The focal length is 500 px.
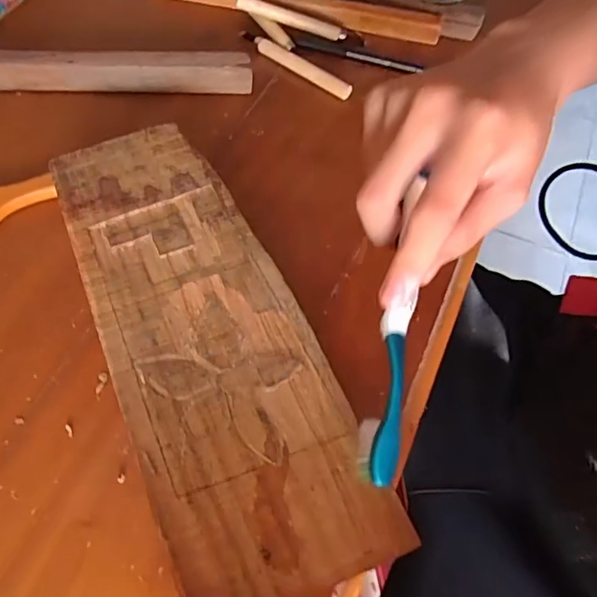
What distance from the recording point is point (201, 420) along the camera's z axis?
252 millimetres

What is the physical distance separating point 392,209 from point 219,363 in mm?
119

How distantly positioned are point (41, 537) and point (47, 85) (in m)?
0.372

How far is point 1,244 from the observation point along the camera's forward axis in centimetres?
33.3

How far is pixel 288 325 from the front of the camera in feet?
0.942

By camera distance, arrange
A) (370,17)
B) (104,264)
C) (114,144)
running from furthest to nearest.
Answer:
1. (370,17)
2. (114,144)
3. (104,264)

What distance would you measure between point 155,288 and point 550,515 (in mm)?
306

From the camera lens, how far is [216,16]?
498 mm

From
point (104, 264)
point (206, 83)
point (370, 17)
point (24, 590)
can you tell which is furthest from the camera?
point (370, 17)

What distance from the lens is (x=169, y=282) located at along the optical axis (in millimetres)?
292

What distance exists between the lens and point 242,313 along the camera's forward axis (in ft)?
0.942

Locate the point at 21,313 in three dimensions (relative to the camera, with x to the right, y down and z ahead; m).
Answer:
(-0.190, 0.010, 0.312)

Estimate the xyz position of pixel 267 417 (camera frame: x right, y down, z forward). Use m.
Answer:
(-0.018, 0.062, 0.258)

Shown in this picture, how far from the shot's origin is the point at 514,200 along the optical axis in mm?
269

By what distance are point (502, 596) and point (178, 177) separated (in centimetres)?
35.6

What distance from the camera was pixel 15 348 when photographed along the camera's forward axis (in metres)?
0.299

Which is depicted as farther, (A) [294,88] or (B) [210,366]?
(A) [294,88]

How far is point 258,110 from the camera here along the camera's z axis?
436mm

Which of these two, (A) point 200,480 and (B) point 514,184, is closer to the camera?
(A) point 200,480

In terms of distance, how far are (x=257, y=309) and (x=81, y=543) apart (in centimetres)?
16.0

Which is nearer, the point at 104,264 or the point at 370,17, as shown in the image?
the point at 104,264

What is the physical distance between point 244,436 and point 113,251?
0.466ft

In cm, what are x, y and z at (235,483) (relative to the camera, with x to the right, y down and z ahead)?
(-3.2, 9.0, 23.9)
